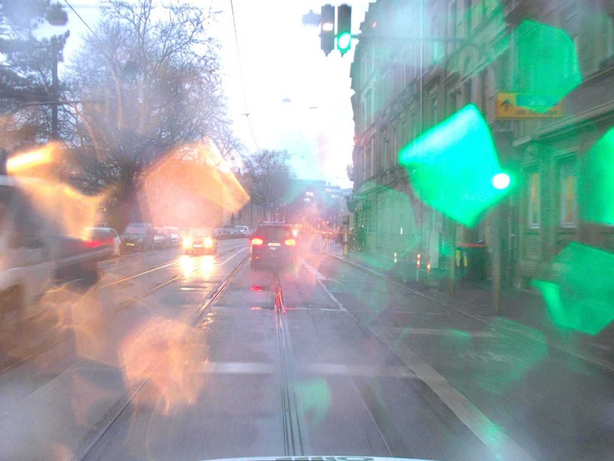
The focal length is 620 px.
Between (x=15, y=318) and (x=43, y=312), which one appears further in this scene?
(x=43, y=312)

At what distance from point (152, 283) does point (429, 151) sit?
8.63 metres

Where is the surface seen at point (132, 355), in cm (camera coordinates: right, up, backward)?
(-211, -144, -746)

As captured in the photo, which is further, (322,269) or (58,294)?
(322,269)

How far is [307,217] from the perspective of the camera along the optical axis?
940 inches

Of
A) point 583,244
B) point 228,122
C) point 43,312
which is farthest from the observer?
point 228,122

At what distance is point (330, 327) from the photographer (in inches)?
388

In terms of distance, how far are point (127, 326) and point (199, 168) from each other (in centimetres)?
5887

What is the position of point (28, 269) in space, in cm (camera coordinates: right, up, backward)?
(-362, -48, -796)

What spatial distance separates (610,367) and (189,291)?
10.00 metres

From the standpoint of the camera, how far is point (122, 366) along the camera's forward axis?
6807mm

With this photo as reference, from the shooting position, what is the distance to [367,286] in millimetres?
17565

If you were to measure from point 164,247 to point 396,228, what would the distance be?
1831cm

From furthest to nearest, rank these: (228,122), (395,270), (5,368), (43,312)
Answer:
(228,122) > (395,270) > (43,312) > (5,368)

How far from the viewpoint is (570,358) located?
814 cm

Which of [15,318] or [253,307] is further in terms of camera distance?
[253,307]

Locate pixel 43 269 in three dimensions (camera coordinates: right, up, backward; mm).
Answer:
(-3657, -519, -8535)

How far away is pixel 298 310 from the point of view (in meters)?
12.0

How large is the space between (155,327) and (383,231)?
30444mm

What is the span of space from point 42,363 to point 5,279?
1423 millimetres

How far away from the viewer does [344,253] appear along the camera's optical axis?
126ft

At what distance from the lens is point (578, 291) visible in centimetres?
1377

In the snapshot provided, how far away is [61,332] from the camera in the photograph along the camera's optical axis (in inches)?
343
